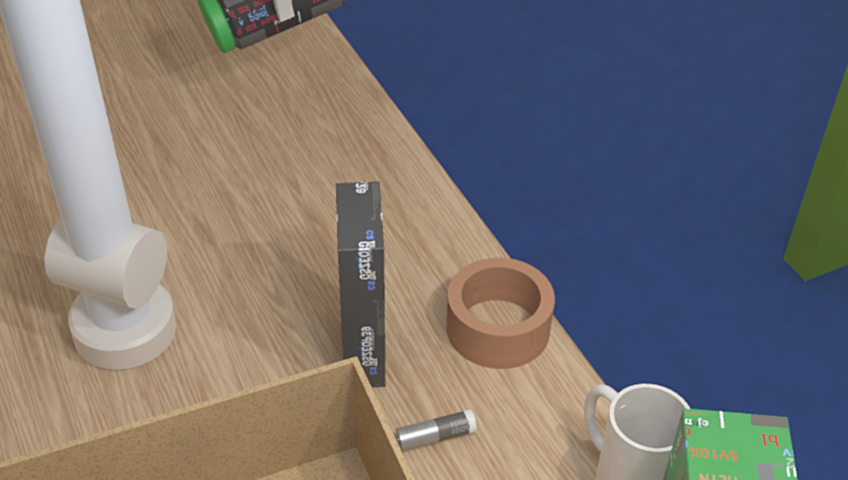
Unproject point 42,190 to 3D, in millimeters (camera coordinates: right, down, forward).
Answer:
(-419, -54, 1265)

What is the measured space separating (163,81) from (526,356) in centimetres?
60.6

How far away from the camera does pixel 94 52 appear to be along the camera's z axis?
57.16 inches

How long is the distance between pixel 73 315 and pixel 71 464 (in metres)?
0.228

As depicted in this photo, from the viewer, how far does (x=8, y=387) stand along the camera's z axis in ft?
3.510

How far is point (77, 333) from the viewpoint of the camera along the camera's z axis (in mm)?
1074

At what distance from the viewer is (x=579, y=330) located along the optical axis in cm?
210.0

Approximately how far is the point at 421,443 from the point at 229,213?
0.370 metres

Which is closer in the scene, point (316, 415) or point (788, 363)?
point (316, 415)

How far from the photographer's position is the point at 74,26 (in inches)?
33.67

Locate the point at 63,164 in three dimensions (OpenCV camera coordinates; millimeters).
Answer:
(-291, -61, 931)

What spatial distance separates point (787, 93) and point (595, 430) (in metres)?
1.829

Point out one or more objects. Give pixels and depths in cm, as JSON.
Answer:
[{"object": "mug", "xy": [641, 424], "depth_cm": 97.3}, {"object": "battery", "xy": [435, 430], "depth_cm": 102.0}]

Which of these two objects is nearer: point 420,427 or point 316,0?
point 420,427

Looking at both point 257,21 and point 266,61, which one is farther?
point 266,61

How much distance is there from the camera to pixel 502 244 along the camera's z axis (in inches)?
88.85

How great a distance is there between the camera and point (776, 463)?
792 millimetres

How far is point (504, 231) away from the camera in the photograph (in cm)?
228.3
